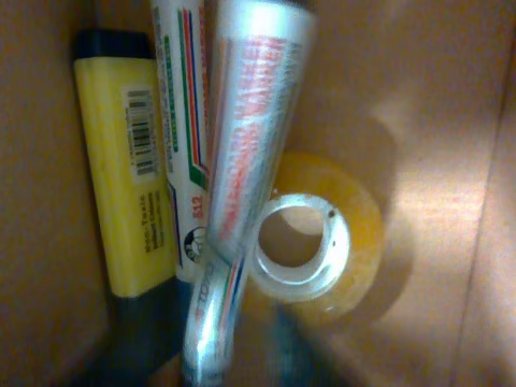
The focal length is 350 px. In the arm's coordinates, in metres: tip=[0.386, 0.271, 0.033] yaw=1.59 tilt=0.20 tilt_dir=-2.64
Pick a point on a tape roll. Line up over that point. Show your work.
Tape roll: pixel (320, 285)
Going straight down, the gripper lands at: (213, 320)
Offset right in the picture ≈ 0.034 m
Offset up in the picture ≈ -0.003 m
Picture right, in the arm's axes = (cos(yaw), sin(yaw)) = (cos(1.59), sin(1.59)) = (-0.019, 1.000)
Picture up, in the arm's axes = (-sin(yaw), cos(yaw)) = (-1.000, -0.019)
Move = offset right × picture right + offset up × picture up = 0.034 × (-0.019, 1.000) + (-0.003) × (-1.000, -0.019) = (0.002, 0.034) m
Goal = tip + move = (0.386, 0.271) + (0.002, 0.034) = (0.388, 0.305) m
Length of the move = √(0.002² + 0.034²) = 0.034 m
Lined up before the move (within 0.02 m)? 0.034 ≥ 0.02, so no
